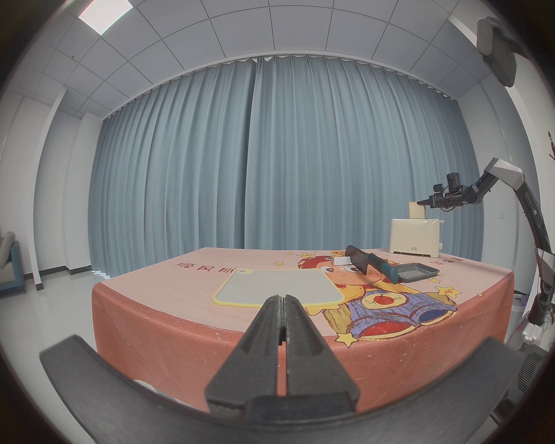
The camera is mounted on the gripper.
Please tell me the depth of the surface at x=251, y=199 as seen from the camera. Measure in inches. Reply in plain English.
From the viewpoint of this photo, the surface at x=251, y=199 is 46.8 inches away.
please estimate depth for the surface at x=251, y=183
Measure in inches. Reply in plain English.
Measured from the camera, the surface at x=251, y=183 is 46.9 inches away.
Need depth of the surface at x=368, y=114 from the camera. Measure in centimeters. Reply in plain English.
Relative to the camera, the surface at x=368, y=114 sits at a depth of 112.8 centimeters.
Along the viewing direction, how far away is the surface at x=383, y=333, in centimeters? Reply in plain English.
The surface at x=383, y=333 has a depth from the camera of 14.4 centimeters.
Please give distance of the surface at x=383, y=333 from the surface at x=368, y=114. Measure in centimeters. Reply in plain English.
The surface at x=368, y=114 lies at a distance from the surface at x=383, y=333 of about 170.7 centimeters.
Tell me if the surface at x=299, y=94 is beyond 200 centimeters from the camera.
Nope.
